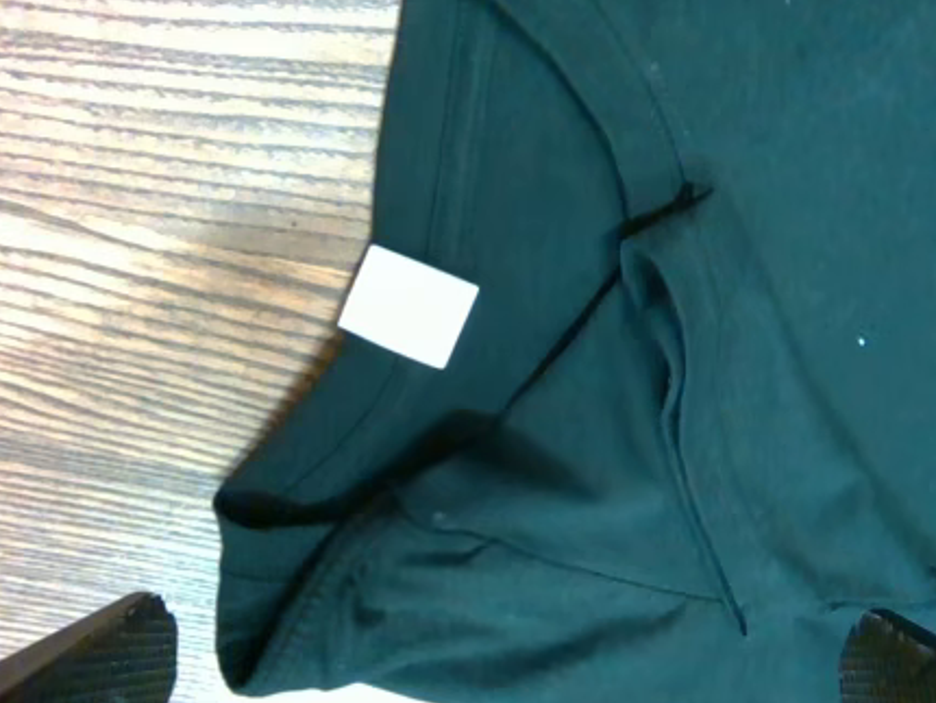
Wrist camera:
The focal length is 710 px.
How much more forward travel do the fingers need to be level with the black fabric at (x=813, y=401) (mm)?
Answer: About 141 millimeters, forward only.
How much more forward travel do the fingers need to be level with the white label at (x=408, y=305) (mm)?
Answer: About 134 millimeters, forward only.
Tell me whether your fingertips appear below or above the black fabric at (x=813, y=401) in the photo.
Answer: The fingertips appear below the black fabric at (x=813, y=401) in the photo.
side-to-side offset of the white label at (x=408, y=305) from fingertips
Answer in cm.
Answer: It's 3.2 centimeters left.
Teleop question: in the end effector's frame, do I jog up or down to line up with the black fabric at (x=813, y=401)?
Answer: The gripper should go down.
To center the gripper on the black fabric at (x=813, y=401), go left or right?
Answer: My answer: right.
